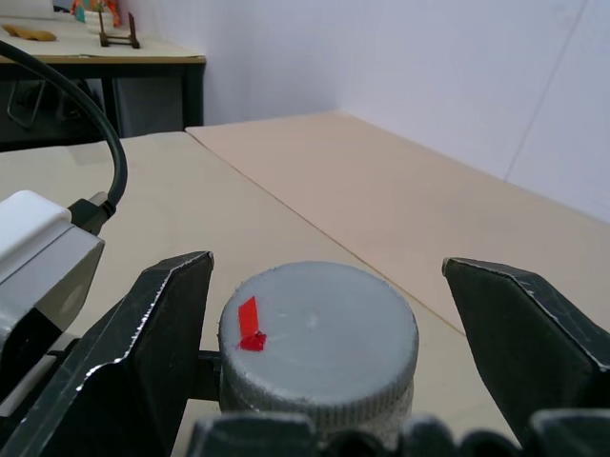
Could you estimate how far the spot at (x=212, y=157) is from the camera? (in meters) Digits only. Answer: 0.578
Judging from the image, how far is the spot at (x=241, y=348) from the spot at (x=597, y=202)? (in meters) Digits only. Answer: 0.642
How far back from the lens is the spot at (x=187, y=255)? (in meters) Digits only. Answer: 0.094
Which lies at the greater depth: the spot at (x=246, y=391) or the spot at (x=597, y=202)? Answer: spot at (x=597, y=202)
what depth is the spot at (x=276, y=319) at
(in meters) Digits only. Answer: 0.081
What's the spatial distance between the spot at (x=272, y=347) and the spot at (x=187, y=255)? (in meters) Digits only. Answer: 0.034
Depth of the spot at (x=272, y=347) from the viewer? (in meters) Digits only. Answer: 0.076
